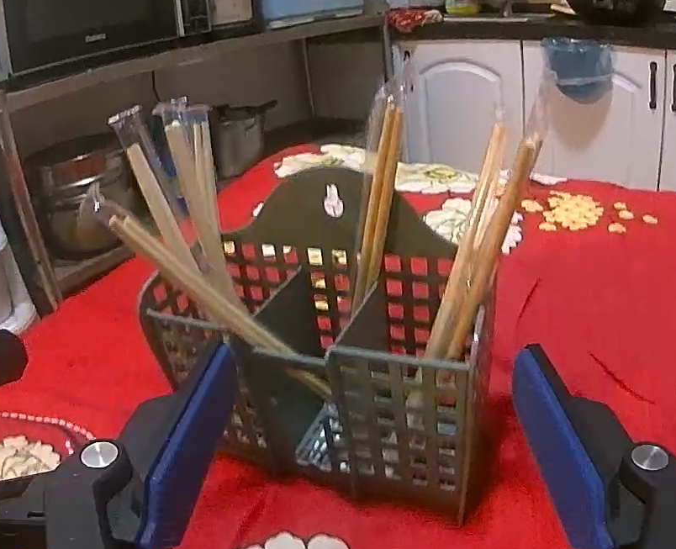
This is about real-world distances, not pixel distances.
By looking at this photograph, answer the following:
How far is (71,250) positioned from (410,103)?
1116 mm

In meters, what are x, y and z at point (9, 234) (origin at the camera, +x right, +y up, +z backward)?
(-0.648, 0.063, -0.867)

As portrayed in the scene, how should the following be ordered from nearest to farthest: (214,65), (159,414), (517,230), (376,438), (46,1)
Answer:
(159,414)
(376,438)
(517,230)
(46,1)
(214,65)

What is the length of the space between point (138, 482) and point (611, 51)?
1.394 metres

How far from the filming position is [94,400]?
35.6 cm

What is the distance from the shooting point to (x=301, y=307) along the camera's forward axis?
291 mm

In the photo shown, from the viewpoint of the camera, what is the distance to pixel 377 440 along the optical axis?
0.787 feet

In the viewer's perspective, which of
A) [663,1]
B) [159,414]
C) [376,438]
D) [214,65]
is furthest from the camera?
[214,65]

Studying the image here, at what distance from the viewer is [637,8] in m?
1.052

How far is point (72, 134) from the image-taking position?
1156 mm

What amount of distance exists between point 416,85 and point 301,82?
1.468ft

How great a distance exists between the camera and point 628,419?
26.2cm

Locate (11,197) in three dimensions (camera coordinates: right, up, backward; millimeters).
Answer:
(-599, 123, -801)

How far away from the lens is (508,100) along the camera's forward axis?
136.2 centimetres

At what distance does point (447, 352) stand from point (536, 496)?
0.331 ft

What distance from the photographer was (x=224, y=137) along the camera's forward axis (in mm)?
1216

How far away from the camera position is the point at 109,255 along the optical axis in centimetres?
96.0

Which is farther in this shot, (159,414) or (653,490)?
(159,414)

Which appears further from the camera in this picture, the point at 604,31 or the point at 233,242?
the point at 604,31

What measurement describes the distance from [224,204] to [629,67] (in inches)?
42.61

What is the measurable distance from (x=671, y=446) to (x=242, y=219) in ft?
1.647

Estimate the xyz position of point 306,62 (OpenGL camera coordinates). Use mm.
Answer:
(-120, 748, -1726)

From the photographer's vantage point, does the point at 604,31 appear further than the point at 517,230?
Yes
